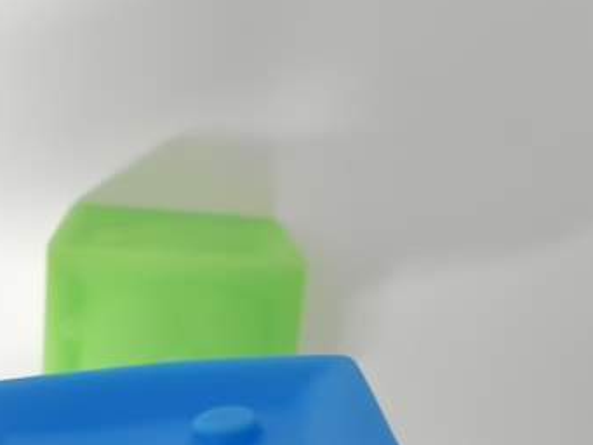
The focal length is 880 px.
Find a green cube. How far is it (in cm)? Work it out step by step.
Position in the image: (150, 287)
Edge pixels: (47, 287), (301, 287)
Size in pixels = 301 - 47 = 254 px
Physical size: about 5.2 cm
Depth = focal length * physical size / size in pixels = 880 * 5.2 / 254 = 18.0 cm
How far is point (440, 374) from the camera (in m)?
0.238
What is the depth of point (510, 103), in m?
0.217
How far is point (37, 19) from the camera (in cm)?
21.3
